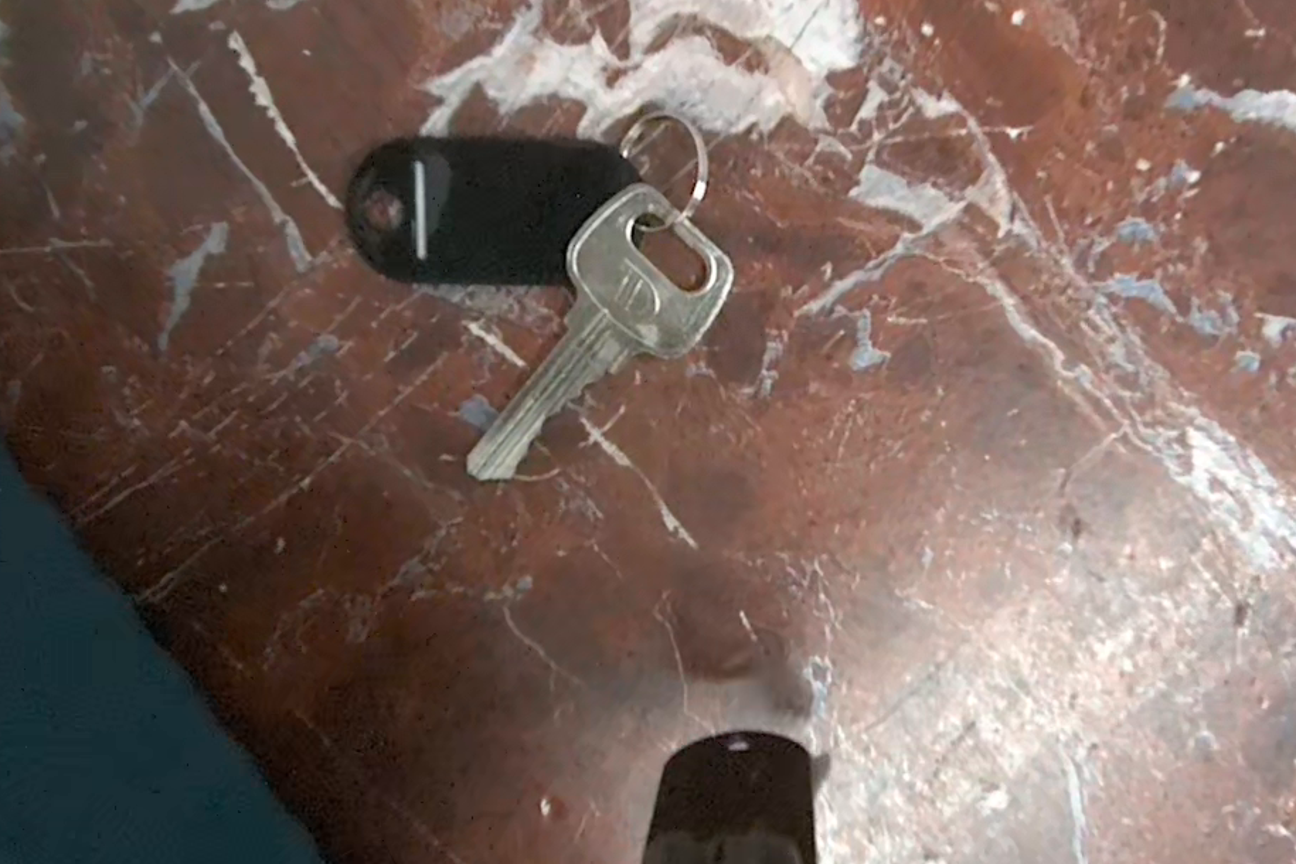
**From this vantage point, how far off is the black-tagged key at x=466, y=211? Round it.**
Roughly 0.15 m.

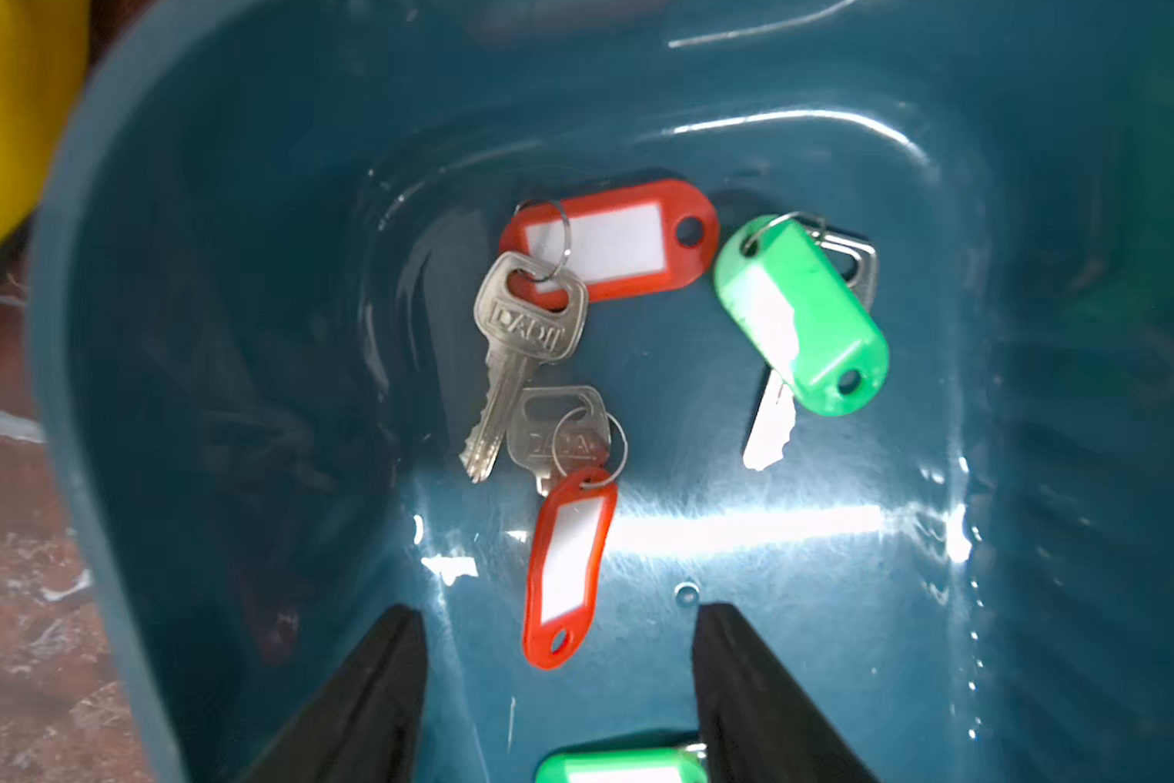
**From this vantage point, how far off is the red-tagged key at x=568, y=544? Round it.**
Roughly 0.12 m.

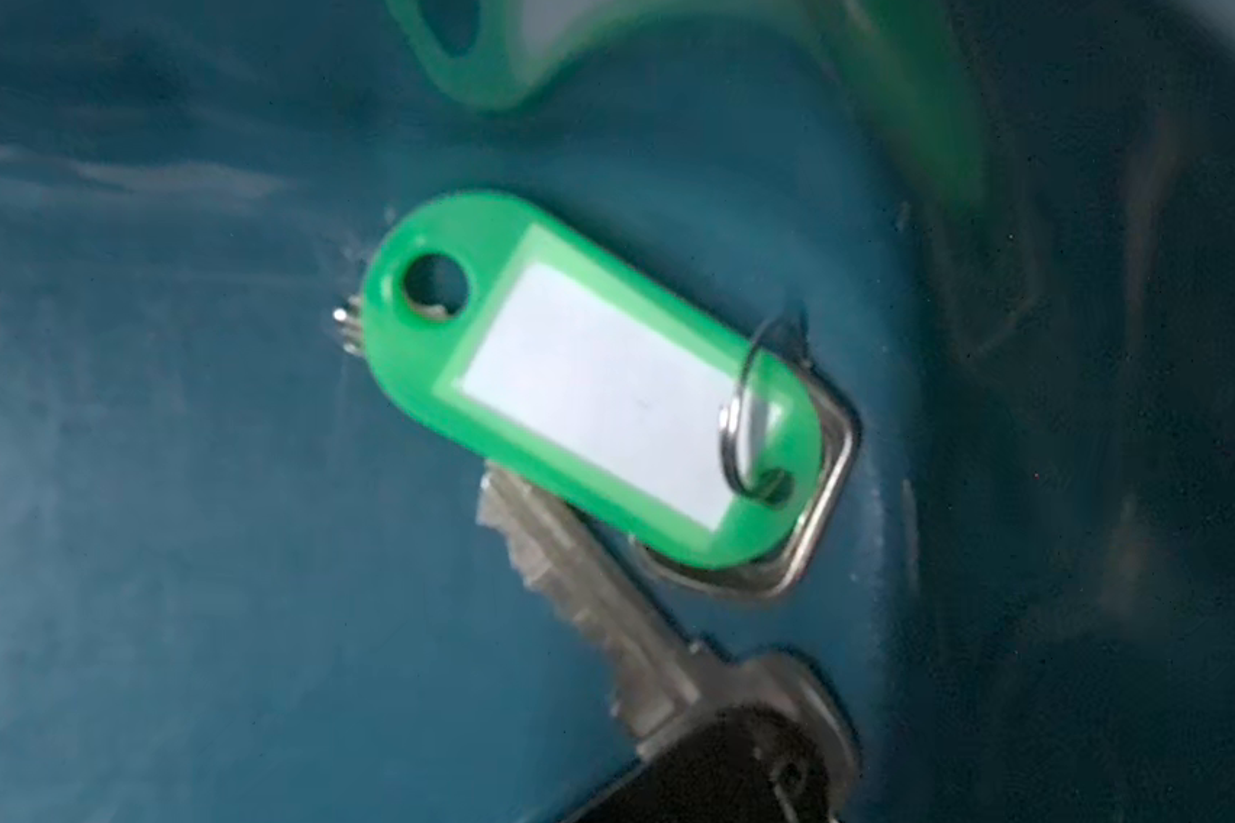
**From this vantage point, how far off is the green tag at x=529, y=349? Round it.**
Roughly 0.09 m.

